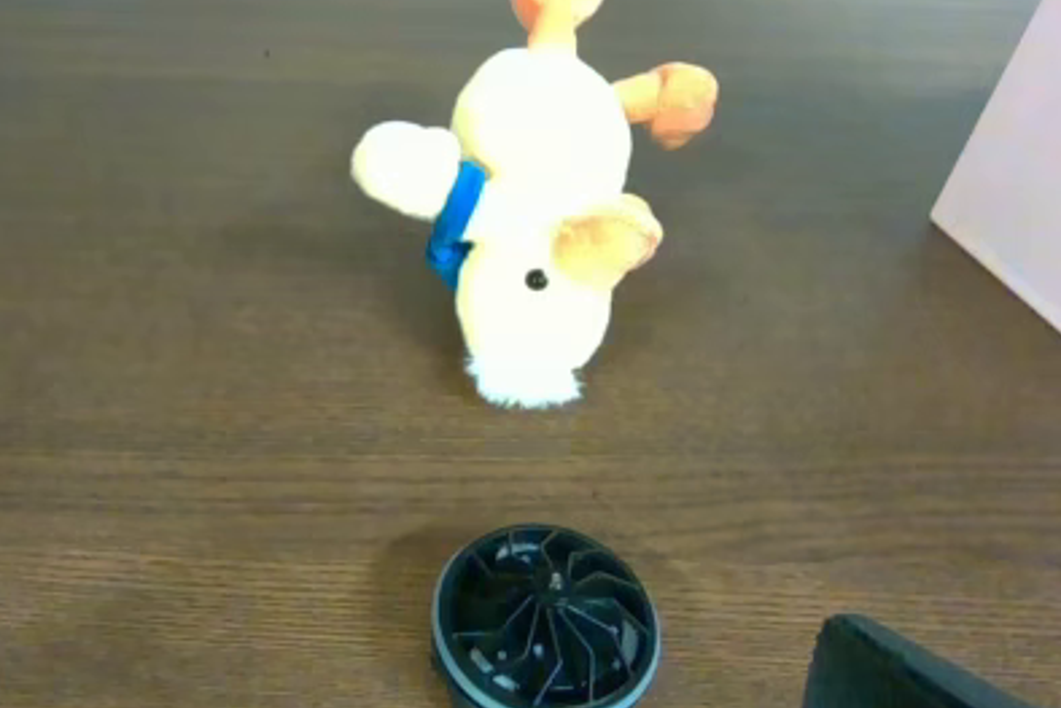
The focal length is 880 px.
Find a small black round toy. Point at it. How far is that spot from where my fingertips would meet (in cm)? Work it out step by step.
Where the fingertips would meet: pixel (393, 667), depth ≈ 9.5 cm
Small black round toy: pixel (545, 615), depth ≈ 19.7 cm
Ahead = object depth - fingertip depth = 19.7 - 9.5 = 10.2 cm
Right of the fingertips ≈ 3.3 cm
Down from the fingertips ≈ 2.4 cm
Distance = √(ahead² + right² + down²) = √(10.2² + 3.3² + 2.4²) = 11.0 cm
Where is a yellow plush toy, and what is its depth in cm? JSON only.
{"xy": [515, 179], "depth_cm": 27.5}
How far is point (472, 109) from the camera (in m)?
0.292
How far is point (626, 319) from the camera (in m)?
0.310
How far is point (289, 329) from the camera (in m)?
0.304
